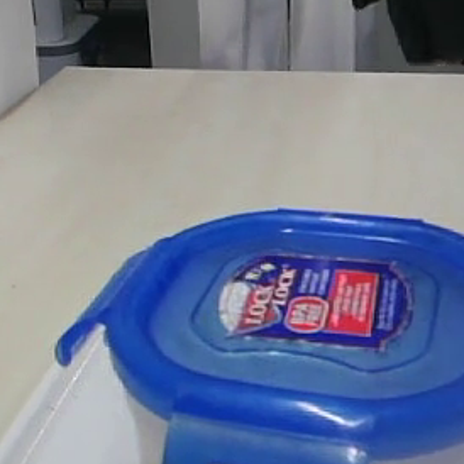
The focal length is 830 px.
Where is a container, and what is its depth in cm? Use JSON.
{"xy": [334, 361], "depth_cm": 14.8}
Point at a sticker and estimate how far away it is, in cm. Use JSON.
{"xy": [288, 297], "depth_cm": 16.7}
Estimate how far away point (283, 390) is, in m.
0.138
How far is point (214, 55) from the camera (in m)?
1.033
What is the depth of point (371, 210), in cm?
60.5
